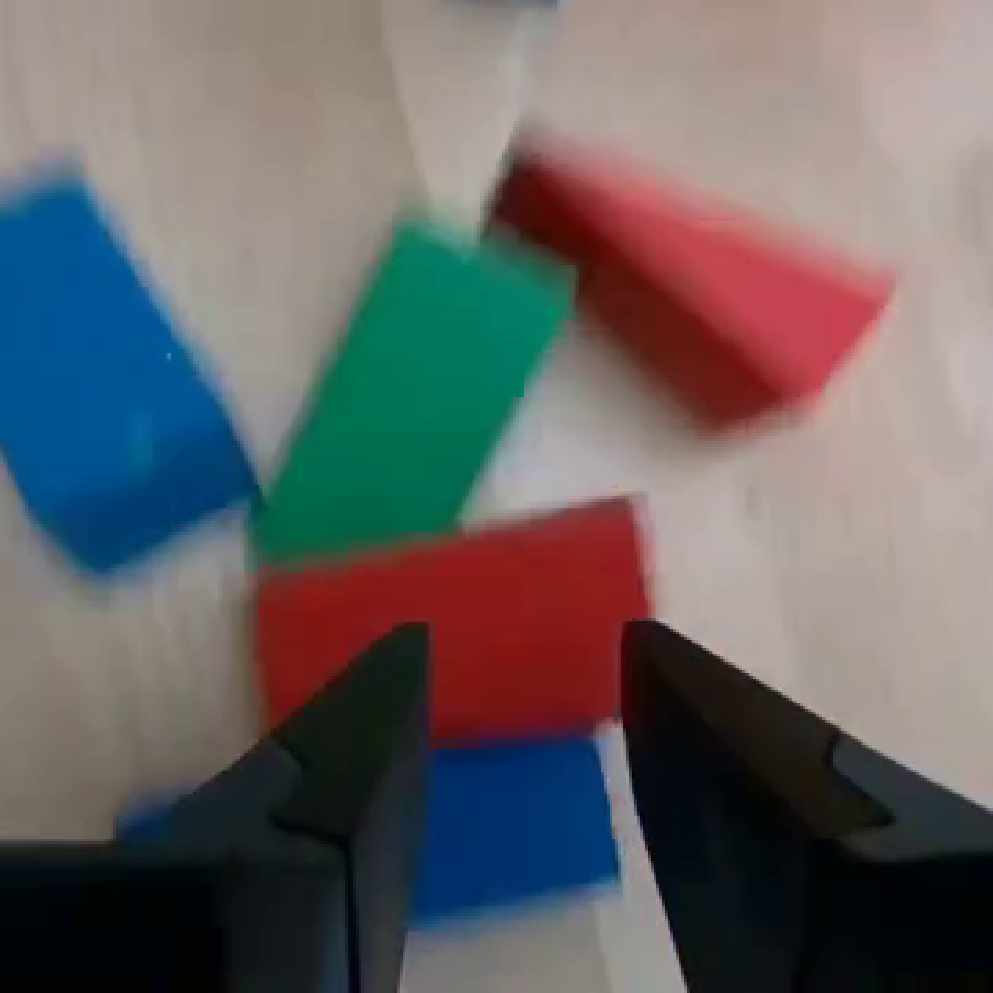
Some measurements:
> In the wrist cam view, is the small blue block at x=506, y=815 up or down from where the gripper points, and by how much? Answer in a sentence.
Go 3.1 cm down.
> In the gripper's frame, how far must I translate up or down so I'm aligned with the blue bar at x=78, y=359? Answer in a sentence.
For the arm to point straight at the blue bar at x=78, y=359, its up/down shift in the end effector's frame is 3.0 cm up.
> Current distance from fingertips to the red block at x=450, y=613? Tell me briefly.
2.0 cm, roughly.
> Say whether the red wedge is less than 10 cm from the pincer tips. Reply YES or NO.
YES
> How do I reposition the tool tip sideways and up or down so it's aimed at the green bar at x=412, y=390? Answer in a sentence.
The move is 1.5 cm to the left and 2.3 cm up.
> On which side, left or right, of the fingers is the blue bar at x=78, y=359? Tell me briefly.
Left, judging by the image.
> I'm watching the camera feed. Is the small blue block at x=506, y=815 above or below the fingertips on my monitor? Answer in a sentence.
The small blue block at x=506, y=815 appears below the fingertips in the photo.
